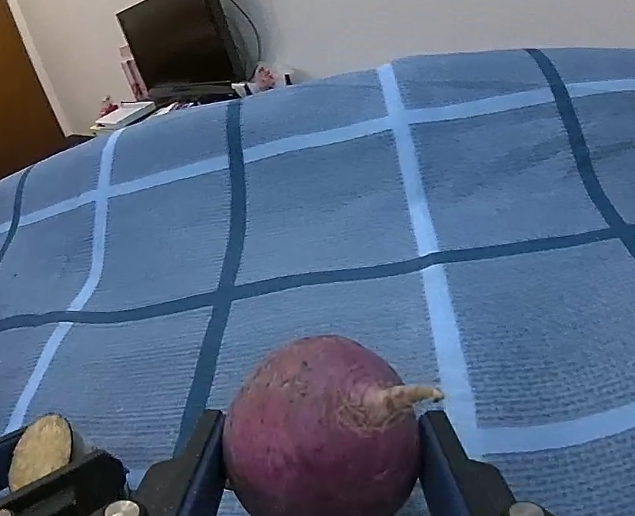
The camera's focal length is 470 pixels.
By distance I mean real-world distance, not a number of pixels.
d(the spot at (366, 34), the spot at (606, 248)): 131 cm
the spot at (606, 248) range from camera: 20 cm
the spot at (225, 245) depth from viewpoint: 27 cm
